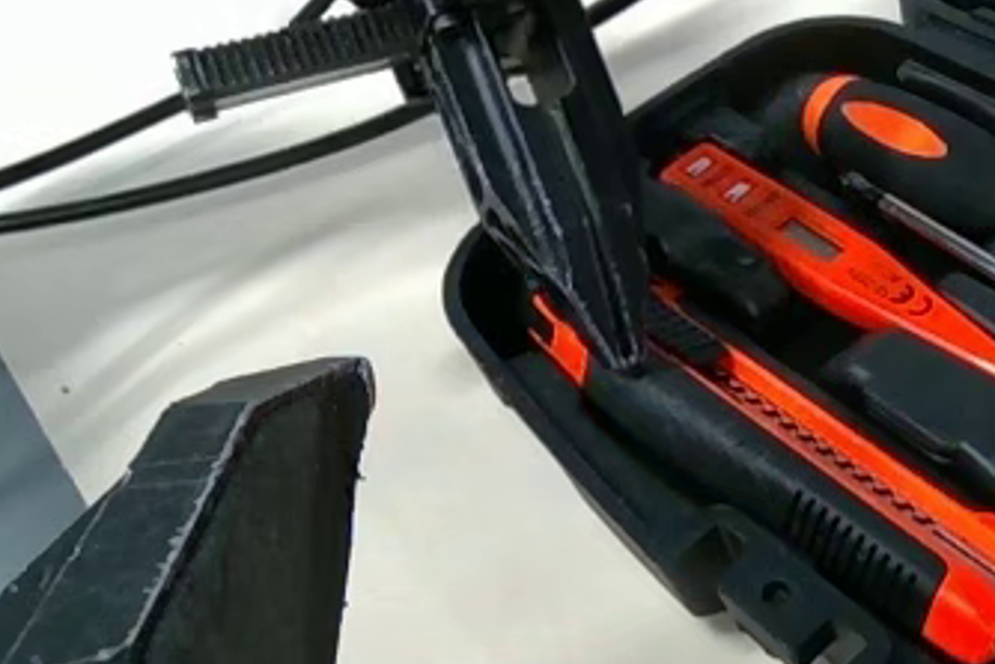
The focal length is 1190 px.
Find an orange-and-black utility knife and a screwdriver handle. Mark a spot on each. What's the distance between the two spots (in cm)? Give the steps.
Orange-and-black utility knife: pixel (752, 442), depth ≈ 22.1 cm
Screwdriver handle: pixel (880, 132), depth ≈ 26.8 cm
Gap across the image ≈ 7.4 cm
Depth gap = 26.8 - 22.1 = 4.7 cm
Total distance = √(gap across the image² + depth gap²) = √(7.4² + 4.7²) = 8.8 cm
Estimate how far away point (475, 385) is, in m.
0.275
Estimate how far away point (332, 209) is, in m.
0.327
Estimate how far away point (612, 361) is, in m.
0.233
